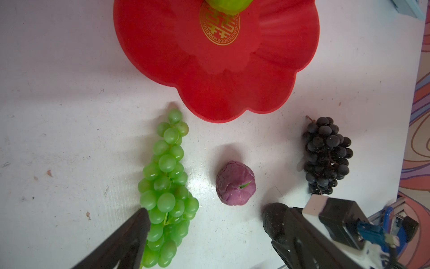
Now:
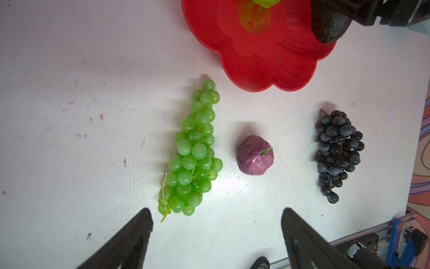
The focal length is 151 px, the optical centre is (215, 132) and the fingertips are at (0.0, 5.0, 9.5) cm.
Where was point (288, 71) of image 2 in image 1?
[264, 89]
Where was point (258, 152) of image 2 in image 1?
[237, 186]
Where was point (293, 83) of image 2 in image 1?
[271, 103]
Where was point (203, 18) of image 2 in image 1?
[156, 39]
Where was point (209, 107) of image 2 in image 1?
[176, 143]
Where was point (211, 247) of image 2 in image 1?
out of view
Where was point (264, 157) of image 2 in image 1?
[244, 189]
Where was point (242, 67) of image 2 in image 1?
[211, 92]
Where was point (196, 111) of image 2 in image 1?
[160, 153]
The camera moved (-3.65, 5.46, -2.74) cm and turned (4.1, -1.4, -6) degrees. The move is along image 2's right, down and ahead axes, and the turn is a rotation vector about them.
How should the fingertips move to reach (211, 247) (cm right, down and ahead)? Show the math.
In image 1: out of view, so can't triangulate
Depth ≈ 27.3 cm
Right of the camera ≈ -0.7 cm
Down from the camera ≈ 19.5 cm
From the fingertips = (right, down, depth) - fingertips = (-0.7, 19.5, 27.3) - (0.0, 5.0, 9.5) = (-0.7, 14.5, 17.8) cm
Between the fingers? no
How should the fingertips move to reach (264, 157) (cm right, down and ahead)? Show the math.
In image 1: (244, 189)
Lens distortion: small
Corrected for the turn = (244, 189) rotated by (-4.1, 1.4, 6) degrees = (242, 205)
Shift in y = 205 - 157 = 48 px
Pixels from centre = 205 - 132 = 73 px
Depth = (focal length * move down - pixels from centre * move ahead) / shift = (151 * 5.46 - 73 * (-2.74)) / 48 = (824.46 - (-200.02)) / 48 = 1024.48 / 48 = 21.3 cm
Right of the camera ≈ 7.0 cm
Down from the camera ≈ 3.3 cm
From the fingertips = (right, down, depth) - fingertips = (7.0, 3.3, 21.3) - (0.0, 5.0, 9.5) = (7.0, -1.7, 11.8) cm
Between the fingers? no
